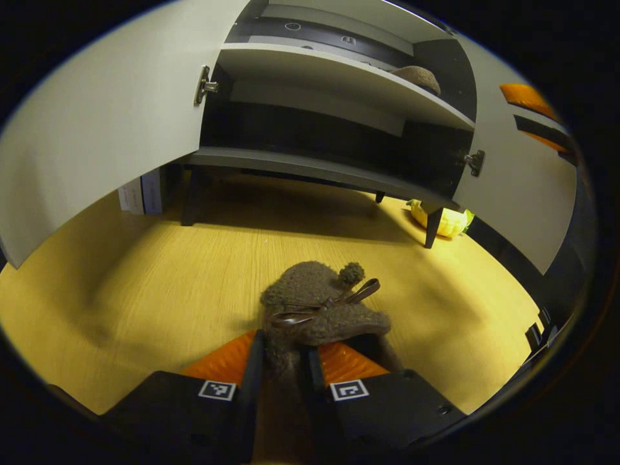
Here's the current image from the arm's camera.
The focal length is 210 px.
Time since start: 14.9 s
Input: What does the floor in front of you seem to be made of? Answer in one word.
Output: Wood
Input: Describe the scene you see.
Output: You are holding a fuzzy brown item with a bow in your gripper, above a pale wooden floor. Ahead is a low, dark cabinet on legs with its light-coloured doors open, and another brown item sits on a shelf inside. A yellow object lies on the floor to the right.
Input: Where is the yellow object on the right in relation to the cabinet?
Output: It is on the floor beside the cabinet's right front leg, partly behind the open right door.
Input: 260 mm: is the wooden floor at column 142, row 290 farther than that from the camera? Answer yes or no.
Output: No
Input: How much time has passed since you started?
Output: 14.9 seconds
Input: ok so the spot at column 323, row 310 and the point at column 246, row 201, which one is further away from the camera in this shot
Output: The point at column 246, row 201 is farther.
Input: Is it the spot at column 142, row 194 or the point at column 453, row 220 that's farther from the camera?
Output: The point at column 453, row 220 is the farther one.
